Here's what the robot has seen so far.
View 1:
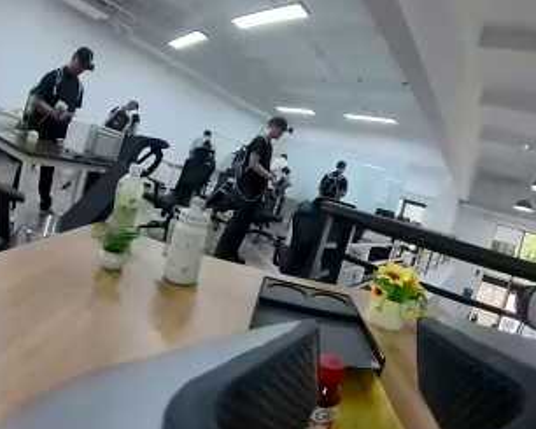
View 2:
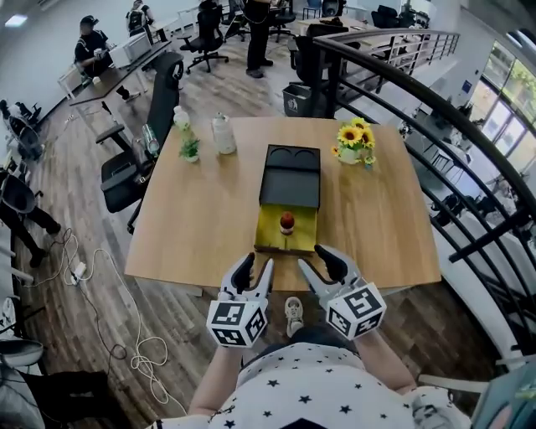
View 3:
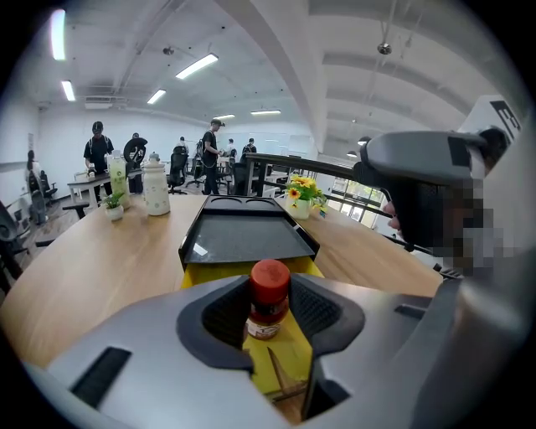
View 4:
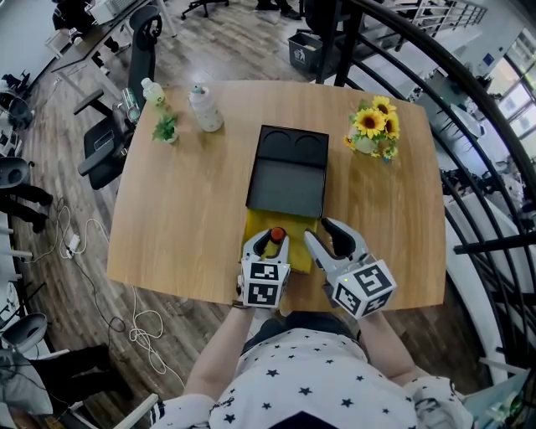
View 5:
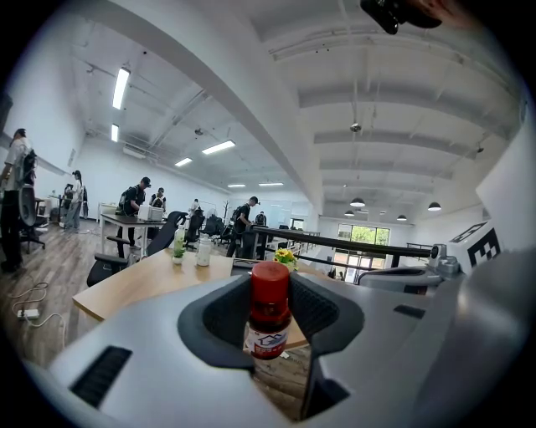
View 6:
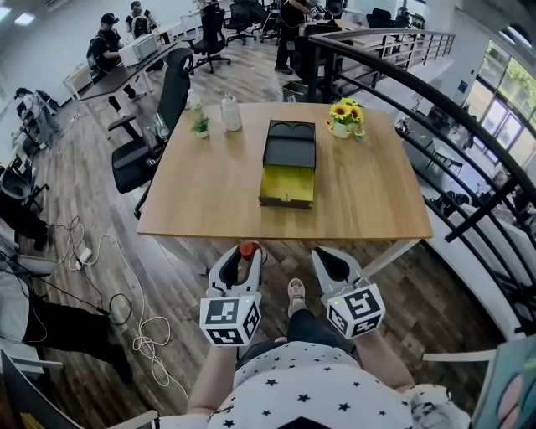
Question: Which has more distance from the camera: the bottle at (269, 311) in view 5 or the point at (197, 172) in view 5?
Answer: The point at (197, 172) in view 5

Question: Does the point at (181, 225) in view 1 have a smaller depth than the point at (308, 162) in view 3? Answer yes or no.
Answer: Yes

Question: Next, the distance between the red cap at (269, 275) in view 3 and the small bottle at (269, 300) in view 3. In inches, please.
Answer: Around 0.9 in

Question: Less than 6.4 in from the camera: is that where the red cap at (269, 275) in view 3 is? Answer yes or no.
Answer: Yes

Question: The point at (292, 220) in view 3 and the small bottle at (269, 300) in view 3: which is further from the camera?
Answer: The point at (292, 220) in view 3

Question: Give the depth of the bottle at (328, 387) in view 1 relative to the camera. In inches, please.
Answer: Around 10.3 in

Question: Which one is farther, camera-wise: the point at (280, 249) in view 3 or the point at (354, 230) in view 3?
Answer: The point at (354, 230) in view 3

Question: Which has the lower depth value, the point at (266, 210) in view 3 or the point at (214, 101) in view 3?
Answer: The point at (266, 210) in view 3

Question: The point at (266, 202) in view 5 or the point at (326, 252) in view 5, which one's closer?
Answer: The point at (266, 202) in view 5

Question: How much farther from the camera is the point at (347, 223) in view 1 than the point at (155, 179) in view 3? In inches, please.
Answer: 40.1 in

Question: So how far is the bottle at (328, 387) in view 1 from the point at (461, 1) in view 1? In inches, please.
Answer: Around 122.9 in

